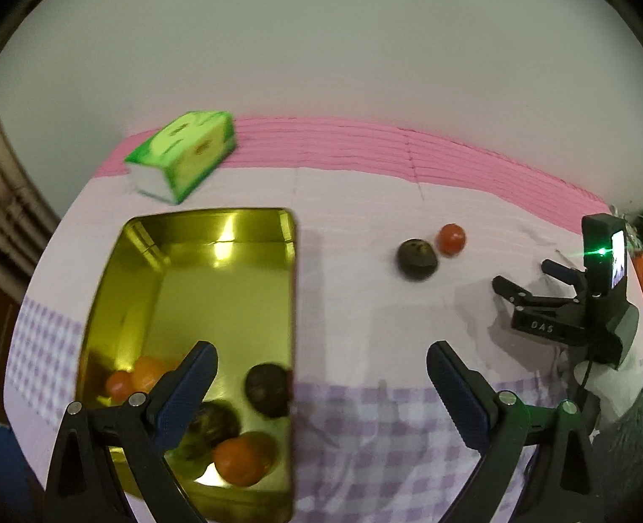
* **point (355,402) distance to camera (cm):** 17.6
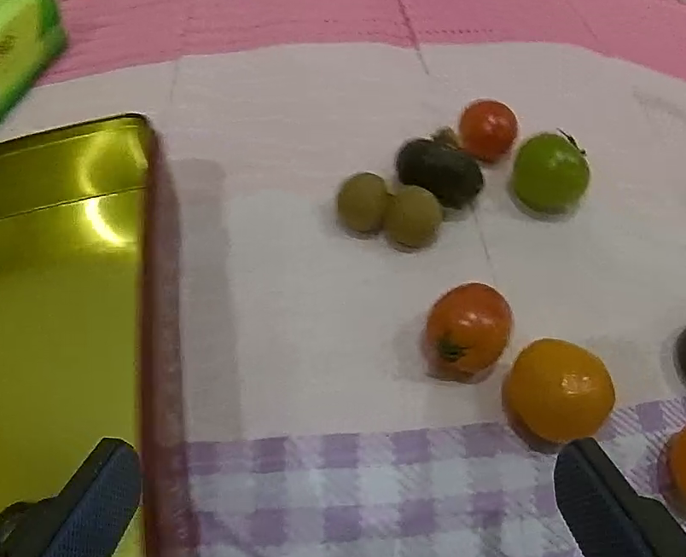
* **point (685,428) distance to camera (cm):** 16.4
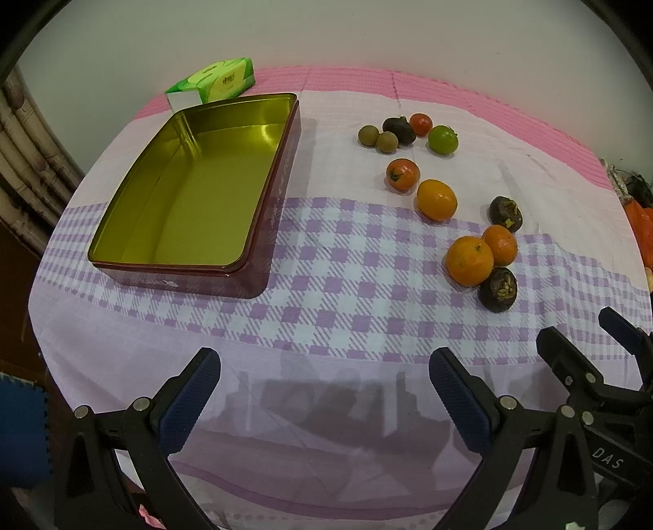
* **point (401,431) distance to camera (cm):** 14.5
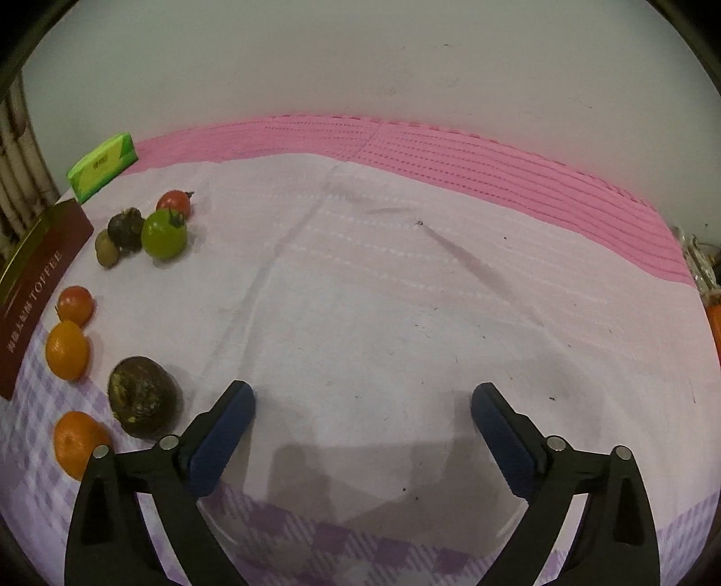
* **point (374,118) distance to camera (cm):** 30.6
